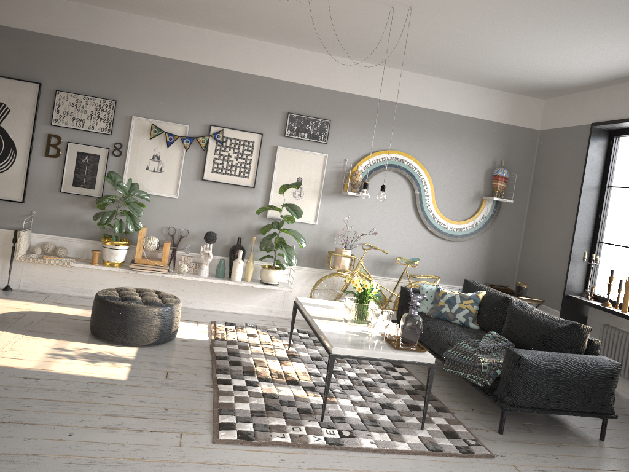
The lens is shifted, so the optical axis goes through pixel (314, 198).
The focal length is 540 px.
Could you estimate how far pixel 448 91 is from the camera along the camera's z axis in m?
6.41

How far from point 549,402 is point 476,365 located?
535 millimetres

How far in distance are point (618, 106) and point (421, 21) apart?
2407 mm

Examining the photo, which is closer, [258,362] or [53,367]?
[53,367]

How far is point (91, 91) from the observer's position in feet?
18.5

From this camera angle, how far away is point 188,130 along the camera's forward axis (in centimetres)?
585

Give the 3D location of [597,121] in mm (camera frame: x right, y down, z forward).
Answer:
(2967, -804, 5688)

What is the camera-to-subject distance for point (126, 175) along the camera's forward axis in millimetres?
5727

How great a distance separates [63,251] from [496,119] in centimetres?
508

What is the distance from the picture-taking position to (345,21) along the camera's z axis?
4.84 metres

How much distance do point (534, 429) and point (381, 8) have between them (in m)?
3.40

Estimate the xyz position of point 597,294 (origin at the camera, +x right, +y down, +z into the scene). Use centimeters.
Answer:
(293, 99, 562)

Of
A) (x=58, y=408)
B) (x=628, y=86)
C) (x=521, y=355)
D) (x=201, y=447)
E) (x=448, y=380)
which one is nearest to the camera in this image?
(x=201, y=447)

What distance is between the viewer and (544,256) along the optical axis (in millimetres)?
6219

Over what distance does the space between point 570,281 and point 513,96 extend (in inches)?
89.9

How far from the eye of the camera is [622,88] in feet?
17.8

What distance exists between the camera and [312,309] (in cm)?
446

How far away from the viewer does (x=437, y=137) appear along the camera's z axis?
642cm

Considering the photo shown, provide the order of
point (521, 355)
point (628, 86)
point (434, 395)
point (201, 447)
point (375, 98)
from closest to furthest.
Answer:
point (201, 447)
point (521, 355)
point (434, 395)
point (628, 86)
point (375, 98)

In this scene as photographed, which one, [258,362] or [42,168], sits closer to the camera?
[258,362]

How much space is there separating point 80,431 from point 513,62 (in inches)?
186

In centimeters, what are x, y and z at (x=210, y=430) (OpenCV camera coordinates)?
(-61, 135, 318)

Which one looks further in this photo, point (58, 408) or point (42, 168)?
point (42, 168)
